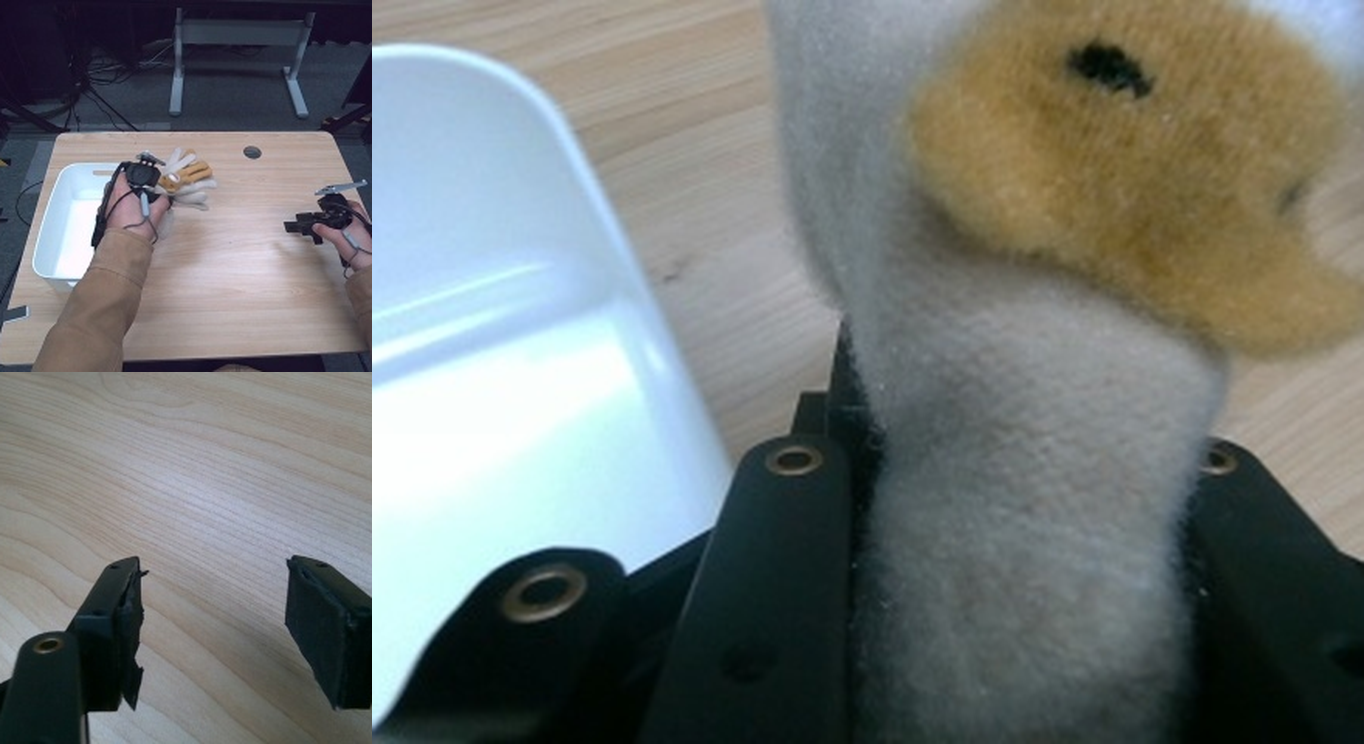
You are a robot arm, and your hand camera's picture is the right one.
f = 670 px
i need the depth for the plush toy at (1033, 385)
Tell me briefly.

6.4 centimeters from the camera.

Is pixel (1018, 463) more in the foreground than pixel (1349, 444)? Answer yes or no.

Yes

Is it the case that pixel (757, 78) is closer to the camera than pixel (1002, 475)? Answer yes or no.

No

how about pixel (757, 543), is it farther than 10 centimeters from the camera
Answer yes or no.

No

What's the distance to pixel (1213, 566) from the camera position? Tell me briefly.

It's roughly 6.2 centimeters from the lens.

